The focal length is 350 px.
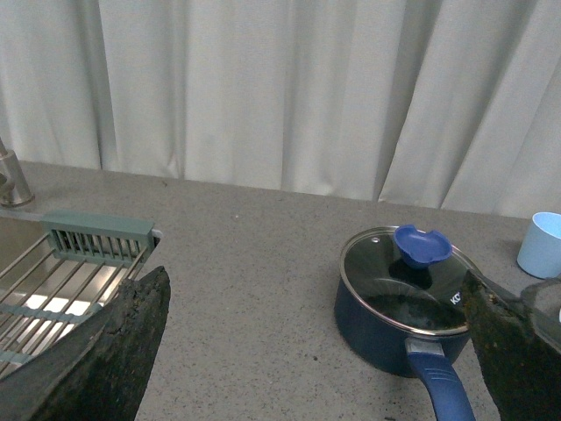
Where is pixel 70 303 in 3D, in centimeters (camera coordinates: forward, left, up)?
(51.4, 31.0, -12.9)

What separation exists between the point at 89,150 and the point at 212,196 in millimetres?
288

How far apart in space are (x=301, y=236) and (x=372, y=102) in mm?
257

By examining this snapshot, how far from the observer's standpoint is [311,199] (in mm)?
699

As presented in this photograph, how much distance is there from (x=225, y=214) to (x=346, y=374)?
0.356m

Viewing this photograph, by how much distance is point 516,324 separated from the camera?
0.077 metres

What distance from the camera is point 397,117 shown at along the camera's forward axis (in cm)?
61.8

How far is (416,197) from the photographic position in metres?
0.698

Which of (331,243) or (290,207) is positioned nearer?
(331,243)

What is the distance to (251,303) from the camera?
46.2 cm

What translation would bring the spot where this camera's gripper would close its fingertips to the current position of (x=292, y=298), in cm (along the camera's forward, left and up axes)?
(37.2, -0.6, -9.2)

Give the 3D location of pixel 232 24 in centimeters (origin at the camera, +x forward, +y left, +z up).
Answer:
(56.1, 7.7, 30.9)

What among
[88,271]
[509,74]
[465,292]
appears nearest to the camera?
[465,292]

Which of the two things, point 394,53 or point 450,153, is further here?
point 450,153

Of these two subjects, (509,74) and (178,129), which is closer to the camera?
(509,74)

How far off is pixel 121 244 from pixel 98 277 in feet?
0.213

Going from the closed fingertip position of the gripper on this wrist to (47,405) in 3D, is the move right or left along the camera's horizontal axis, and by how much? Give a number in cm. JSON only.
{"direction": "left", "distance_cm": 4.8}

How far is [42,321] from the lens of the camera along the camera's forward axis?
0.495m

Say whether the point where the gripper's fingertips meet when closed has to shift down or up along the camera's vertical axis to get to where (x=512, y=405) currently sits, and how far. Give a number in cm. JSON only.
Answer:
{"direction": "down", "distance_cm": 2.5}

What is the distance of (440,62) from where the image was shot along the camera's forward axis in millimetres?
543

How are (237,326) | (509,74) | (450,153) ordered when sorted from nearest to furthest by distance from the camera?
(237,326)
(509,74)
(450,153)

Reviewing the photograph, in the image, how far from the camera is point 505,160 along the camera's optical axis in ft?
2.027

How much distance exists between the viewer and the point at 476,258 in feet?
1.900

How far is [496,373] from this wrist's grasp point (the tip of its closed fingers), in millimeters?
50

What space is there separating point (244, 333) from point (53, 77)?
23.32 inches

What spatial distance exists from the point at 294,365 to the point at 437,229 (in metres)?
0.398

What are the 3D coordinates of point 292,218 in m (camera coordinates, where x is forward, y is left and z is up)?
(0.639, -0.022, -0.004)
